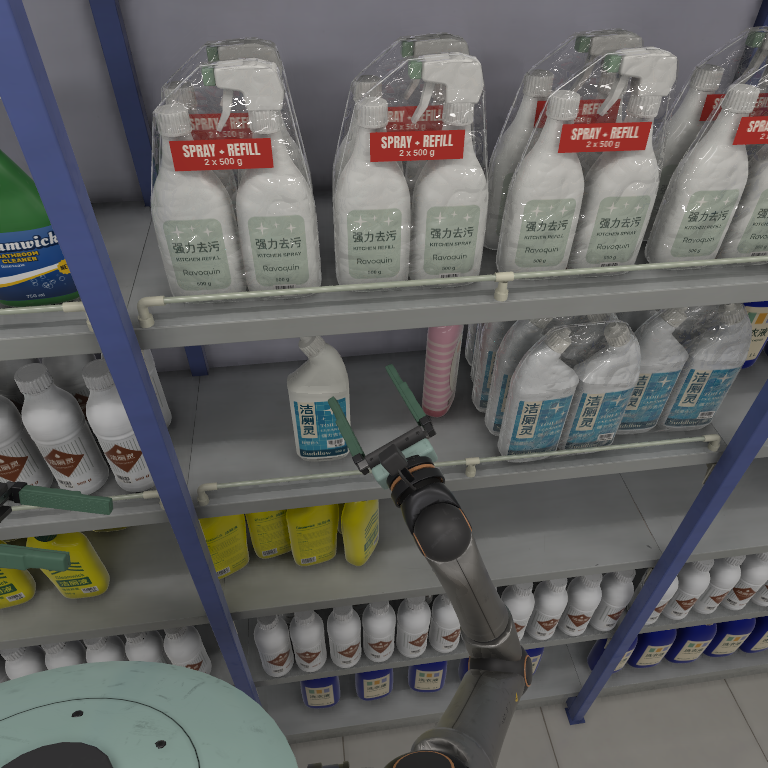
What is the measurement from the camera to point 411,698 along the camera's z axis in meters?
1.738

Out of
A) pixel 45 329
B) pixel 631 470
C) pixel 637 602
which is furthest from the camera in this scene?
pixel 637 602

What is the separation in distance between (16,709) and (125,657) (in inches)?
40.90

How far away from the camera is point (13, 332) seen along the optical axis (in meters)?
0.693

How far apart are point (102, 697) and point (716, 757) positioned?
1.975m

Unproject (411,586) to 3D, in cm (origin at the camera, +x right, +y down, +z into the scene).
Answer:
(5.5, 40.3, 121.4)

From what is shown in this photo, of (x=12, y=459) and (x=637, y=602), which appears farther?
(x=637, y=602)

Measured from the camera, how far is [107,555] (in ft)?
4.123

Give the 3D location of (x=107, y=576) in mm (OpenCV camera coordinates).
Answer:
(-539, 375, 1191)

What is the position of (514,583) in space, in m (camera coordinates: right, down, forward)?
(0.267, 0.408, 1.250)

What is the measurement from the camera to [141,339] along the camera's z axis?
0.711 metres

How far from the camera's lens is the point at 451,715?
0.712 metres

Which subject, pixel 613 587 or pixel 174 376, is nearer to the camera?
pixel 174 376

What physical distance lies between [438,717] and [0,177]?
1.758 meters

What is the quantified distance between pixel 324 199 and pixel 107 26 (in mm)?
348

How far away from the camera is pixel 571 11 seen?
0.834 m

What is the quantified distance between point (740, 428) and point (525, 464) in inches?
13.61

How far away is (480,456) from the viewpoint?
101.6 cm

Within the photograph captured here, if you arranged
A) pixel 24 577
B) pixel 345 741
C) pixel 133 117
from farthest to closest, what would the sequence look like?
pixel 345 741 > pixel 24 577 > pixel 133 117

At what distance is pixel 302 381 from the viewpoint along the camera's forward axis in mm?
885

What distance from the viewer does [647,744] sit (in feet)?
5.858

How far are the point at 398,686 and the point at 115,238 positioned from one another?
4.826 ft

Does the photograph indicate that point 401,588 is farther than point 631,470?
Yes
